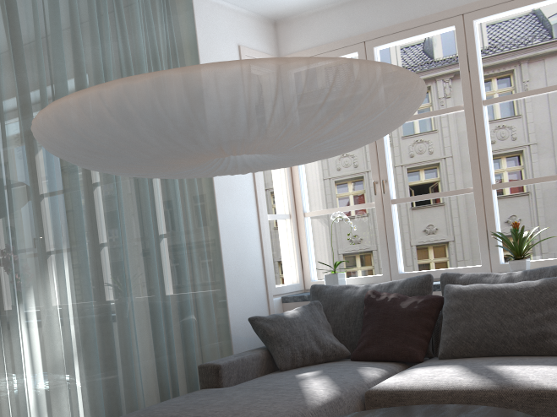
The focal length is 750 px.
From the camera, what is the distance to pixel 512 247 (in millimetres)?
4418

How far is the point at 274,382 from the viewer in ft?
12.3

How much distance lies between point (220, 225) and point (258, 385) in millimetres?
1243

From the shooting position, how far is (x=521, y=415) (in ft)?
7.78

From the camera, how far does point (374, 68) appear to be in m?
2.34

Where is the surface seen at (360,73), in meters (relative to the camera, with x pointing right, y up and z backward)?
(0.25, 0.41, -2.31)

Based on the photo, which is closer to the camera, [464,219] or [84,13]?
[84,13]

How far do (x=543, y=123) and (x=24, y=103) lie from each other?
58667mm

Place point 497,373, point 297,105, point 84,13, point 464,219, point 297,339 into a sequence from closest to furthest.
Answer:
point 297,105 < point 497,373 < point 84,13 < point 297,339 < point 464,219

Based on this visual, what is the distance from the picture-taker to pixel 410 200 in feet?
16.4

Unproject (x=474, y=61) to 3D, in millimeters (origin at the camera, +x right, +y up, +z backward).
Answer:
(1231, 920, -4762)

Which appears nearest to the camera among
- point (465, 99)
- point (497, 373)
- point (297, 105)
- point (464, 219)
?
point (297, 105)

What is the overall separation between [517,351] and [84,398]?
2163 millimetres

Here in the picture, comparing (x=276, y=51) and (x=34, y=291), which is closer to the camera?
(x=34, y=291)

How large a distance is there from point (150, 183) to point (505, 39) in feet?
196

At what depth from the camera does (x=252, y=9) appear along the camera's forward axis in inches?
206

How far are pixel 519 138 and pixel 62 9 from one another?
5878 cm

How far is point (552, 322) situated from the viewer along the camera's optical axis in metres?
3.69

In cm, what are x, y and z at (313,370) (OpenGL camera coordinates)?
(19, -88, -400)

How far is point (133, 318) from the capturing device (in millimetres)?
3918

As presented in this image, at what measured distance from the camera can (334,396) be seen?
336 cm

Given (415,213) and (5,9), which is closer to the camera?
(5,9)

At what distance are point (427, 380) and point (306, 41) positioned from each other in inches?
112
